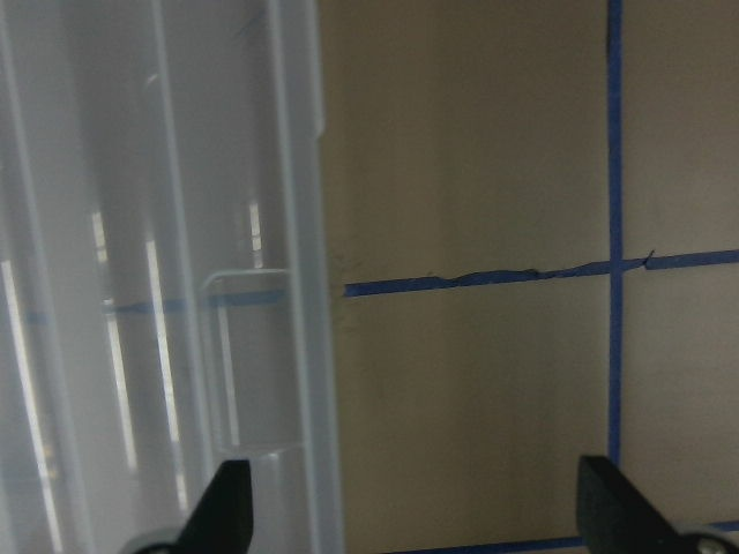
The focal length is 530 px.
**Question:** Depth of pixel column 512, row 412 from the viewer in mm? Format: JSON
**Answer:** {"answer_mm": 428}

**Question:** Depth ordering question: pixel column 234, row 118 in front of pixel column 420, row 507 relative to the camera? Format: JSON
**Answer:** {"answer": true}

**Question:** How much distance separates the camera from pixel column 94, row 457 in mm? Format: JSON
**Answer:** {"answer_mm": 434}

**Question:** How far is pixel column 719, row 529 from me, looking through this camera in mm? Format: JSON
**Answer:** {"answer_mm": 448}

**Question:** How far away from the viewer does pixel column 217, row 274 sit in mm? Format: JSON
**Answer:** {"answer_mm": 406}

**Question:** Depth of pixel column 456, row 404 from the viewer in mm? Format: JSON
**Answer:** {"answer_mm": 426}

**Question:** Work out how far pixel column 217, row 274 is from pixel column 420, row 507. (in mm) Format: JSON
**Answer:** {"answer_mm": 253}

